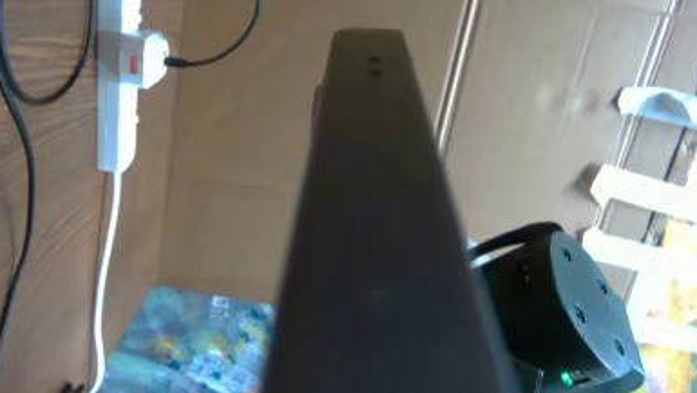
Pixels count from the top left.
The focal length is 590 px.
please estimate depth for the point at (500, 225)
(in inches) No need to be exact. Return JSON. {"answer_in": 41}
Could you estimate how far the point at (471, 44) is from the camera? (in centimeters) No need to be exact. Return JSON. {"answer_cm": 94}
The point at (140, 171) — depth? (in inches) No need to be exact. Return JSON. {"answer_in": 31}
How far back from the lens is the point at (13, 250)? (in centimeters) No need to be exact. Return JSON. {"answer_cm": 44}
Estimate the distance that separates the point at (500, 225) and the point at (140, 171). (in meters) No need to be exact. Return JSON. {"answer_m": 0.61}
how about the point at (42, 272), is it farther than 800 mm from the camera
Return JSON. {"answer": false}
